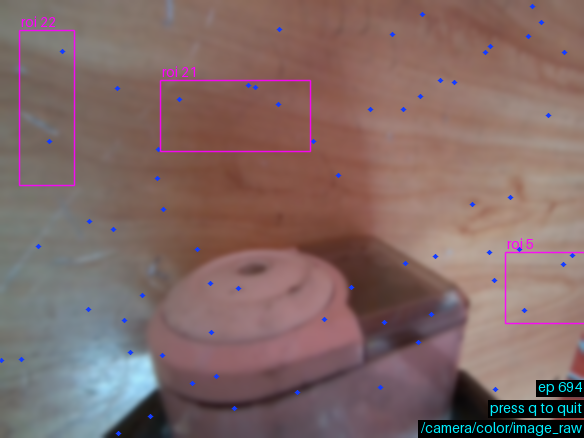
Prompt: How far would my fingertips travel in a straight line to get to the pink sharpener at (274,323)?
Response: 4.6 centimetres

